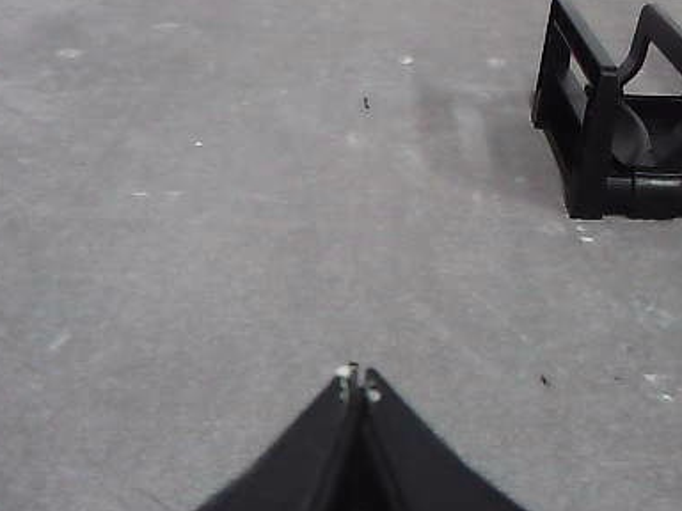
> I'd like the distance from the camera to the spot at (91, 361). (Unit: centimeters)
about 32 cm
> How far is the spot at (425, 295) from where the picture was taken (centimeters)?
about 36 cm
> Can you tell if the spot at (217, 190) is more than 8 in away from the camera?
yep
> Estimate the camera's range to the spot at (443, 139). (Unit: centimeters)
about 49 cm
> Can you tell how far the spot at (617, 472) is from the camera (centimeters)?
about 28 cm
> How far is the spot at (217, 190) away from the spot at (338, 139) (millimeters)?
about 90 mm
